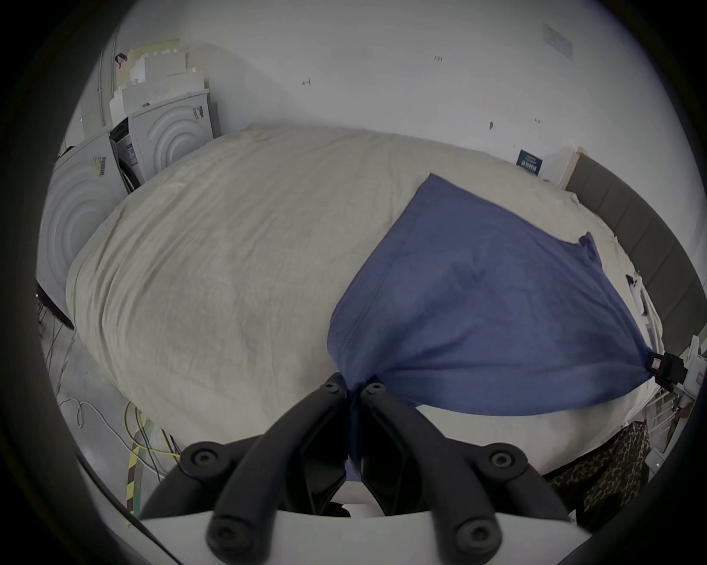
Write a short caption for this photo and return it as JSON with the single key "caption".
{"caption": "A robot gripper holds a blue cloth over a bed with a pale cover"}
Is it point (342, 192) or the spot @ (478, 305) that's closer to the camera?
spot @ (478, 305)
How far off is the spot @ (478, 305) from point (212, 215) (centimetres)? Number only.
40.4
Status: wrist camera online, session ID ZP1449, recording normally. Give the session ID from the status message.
ZP1449
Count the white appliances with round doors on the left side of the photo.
There are two white appliances with round doors.
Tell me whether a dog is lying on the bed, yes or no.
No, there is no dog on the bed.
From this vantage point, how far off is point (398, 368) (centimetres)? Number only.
15.0
